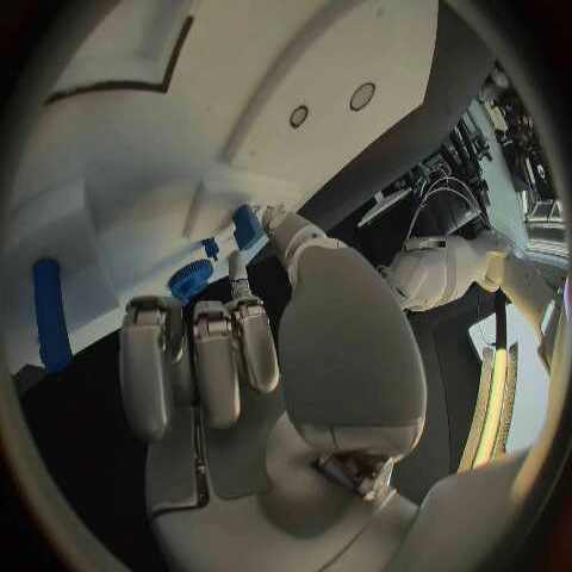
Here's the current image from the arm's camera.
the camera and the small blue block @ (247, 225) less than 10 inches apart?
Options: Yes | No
Yes
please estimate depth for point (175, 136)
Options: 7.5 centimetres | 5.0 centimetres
5.0 centimetres
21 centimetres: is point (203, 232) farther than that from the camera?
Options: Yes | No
No
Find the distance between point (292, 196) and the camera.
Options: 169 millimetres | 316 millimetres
169 millimetres
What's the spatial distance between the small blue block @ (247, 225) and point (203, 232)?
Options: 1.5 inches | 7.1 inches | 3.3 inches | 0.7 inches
1.5 inches
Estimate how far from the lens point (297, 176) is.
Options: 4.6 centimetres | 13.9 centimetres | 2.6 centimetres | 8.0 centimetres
13.9 centimetres
